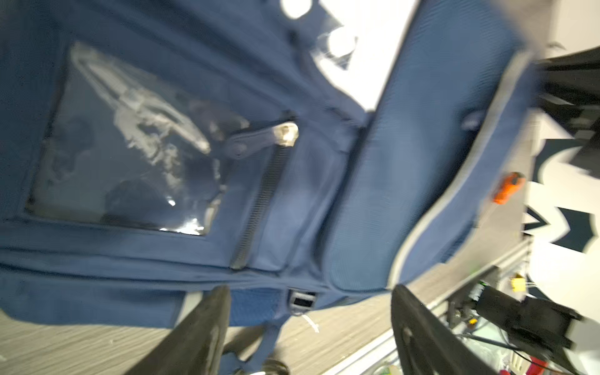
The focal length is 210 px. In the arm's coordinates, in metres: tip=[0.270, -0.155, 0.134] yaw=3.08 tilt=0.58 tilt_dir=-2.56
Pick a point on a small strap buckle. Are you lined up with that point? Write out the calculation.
Small strap buckle: pixel (301, 300)
Where the gripper would land: (259, 245)
Offset right in the picture ~ 0.046 m
Offset up in the picture ~ -0.071 m
Picture right, in the arm's axes = (cos(yaw), sin(yaw)) = (cos(3.08), sin(3.08)) = (-0.998, 0.062)
Picture up, in the arm's axes = (-sin(yaw), cos(yaw)) = (-0.062, -0.998)
Move = offset right * picture right + offset up * picture up = 0.046 * (-0.998, 0.062) + (-0.071) * (-0.062, -0.998) = (-0.042, 0.074) m
New position = tip + move = (0.270, -0.155) + (-0.042, 0.074) = (0.228, -0.081) m
Length of the move = sqrt((-0.042)**2 + 0.074**2) = 0.085 m
Lined up (within 0.02 m)? 0.085 >= 0.02, so no
